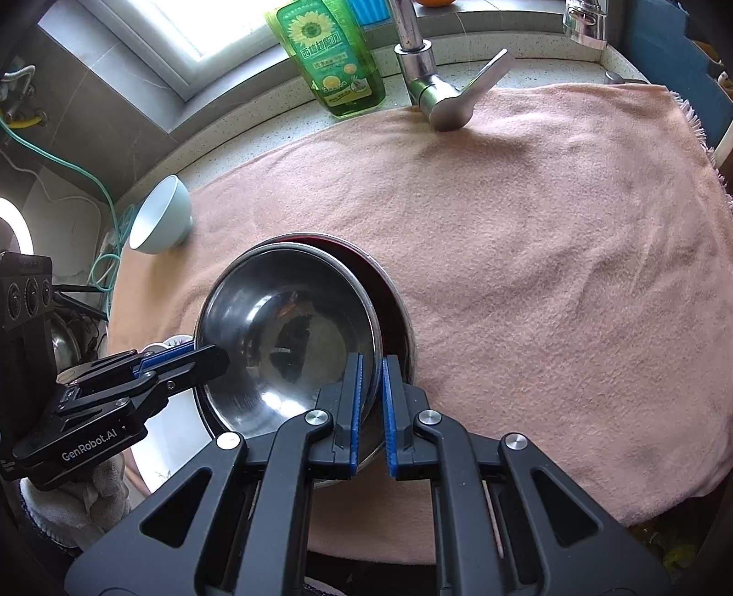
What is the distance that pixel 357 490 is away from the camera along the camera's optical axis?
0.179 m

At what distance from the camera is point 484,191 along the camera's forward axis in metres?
0.202

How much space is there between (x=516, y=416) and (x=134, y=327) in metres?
0.485

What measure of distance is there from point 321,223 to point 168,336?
0.780ft

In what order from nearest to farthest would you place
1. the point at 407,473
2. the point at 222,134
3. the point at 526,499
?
the point at 526,499
the point at 407,473
the point at 222,134

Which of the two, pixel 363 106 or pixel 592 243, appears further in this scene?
pixel 363 106

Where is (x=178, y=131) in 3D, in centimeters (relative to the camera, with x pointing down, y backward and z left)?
(-31.0, -37.7, 35.5)

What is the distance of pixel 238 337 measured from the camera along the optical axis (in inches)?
6.56

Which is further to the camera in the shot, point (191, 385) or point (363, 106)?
point (363, 106)

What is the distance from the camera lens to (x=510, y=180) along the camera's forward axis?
19.6 centimetres

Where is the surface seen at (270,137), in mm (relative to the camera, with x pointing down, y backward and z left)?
(-249, -372, 150)

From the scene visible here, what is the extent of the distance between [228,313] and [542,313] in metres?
0.207

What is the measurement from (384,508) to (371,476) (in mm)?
29

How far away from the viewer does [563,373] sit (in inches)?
6.09

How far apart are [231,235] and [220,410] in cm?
20.0

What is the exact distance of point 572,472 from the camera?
0.436 ft

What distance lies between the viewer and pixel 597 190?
166 millimetres

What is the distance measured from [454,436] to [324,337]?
0.113 m

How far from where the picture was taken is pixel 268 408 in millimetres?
162

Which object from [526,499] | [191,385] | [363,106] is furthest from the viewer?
[363,106]

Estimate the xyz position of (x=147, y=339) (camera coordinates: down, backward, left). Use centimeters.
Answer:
(6.0, -30.4, 30.4)

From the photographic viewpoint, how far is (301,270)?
15.8 cm
